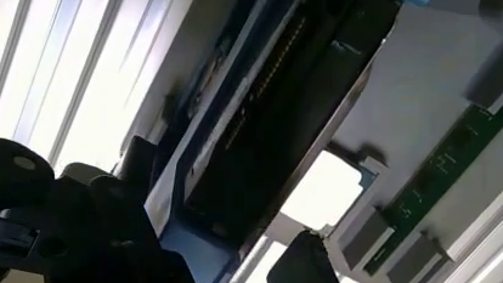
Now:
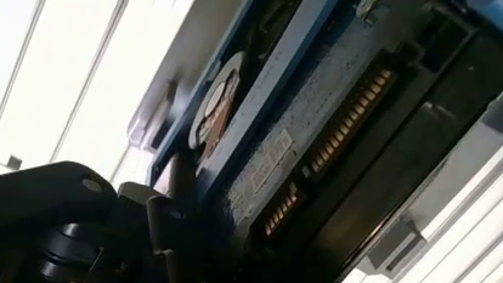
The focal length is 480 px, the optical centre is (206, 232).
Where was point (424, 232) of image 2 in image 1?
[450, 251]
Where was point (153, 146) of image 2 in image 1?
hidden
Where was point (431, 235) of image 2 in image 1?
[458, 253]
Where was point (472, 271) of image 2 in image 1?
out of view
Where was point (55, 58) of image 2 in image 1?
[40, 75]
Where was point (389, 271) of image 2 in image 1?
out of view
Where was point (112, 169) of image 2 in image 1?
hidden
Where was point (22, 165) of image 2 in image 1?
hidden
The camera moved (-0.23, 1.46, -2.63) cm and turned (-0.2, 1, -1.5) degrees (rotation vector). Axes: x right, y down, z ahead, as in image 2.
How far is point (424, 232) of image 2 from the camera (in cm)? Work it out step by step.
In image 1: (450, 251)
Lens distortion: small
With the camera's turn undone = (450, 251) rotated by (0.2, -1, 1.5) degrees = (439, 255)
Parallax in y = 255 − 232 = 23 px
Pixels from centre = 255 − 232 = 23 px
Depth = (focal length × move down − pixels from centre × move ahead) / parallax = (480 × 1.46 − 23 × (-2.63)) / 23 = (700.8 − (-60.49)) / 23 = 761.29 / 23 = 33.1 cm
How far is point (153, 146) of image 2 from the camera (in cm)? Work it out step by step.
In image 1: hidden, so can't triangulate
Depth by eye ≈ 29.2 cm
